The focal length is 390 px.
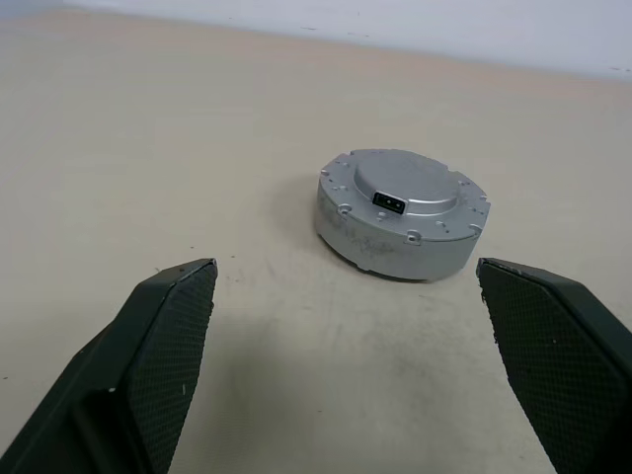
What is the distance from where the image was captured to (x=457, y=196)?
0.183 meters

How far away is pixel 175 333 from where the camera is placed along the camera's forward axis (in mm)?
73

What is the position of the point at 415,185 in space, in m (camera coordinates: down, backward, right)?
(-0.025, -0.182, 0.046)

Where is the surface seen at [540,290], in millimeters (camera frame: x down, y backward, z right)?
(10, -76, 44)

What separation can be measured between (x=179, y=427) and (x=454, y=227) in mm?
139

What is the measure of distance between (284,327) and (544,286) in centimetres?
10.0

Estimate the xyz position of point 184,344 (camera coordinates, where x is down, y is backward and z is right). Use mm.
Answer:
(21, -77, -26)

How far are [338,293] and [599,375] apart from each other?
0.384 feet

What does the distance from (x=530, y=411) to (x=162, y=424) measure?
7.1 cm

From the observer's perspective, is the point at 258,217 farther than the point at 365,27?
No

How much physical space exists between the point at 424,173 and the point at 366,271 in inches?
2.22

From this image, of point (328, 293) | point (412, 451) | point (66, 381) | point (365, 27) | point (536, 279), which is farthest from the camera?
point (365, 27)

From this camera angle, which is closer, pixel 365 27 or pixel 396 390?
pixel 396 390

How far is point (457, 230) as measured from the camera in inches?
6.77

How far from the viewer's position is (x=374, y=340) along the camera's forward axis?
0.507ft

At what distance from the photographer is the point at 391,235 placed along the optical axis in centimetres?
16.7

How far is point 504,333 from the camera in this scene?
9.0 cm

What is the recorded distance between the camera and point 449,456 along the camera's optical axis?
4.53 inches

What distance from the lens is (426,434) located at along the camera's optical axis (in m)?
0.123

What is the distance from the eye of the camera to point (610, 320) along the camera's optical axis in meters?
0.067

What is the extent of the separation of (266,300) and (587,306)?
0.119 meters

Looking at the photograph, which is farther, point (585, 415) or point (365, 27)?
point (365, 27)

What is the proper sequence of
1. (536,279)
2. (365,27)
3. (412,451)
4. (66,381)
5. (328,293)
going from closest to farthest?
(66,381) → (536,279) → (412,451) → (328,293) → (365,27)
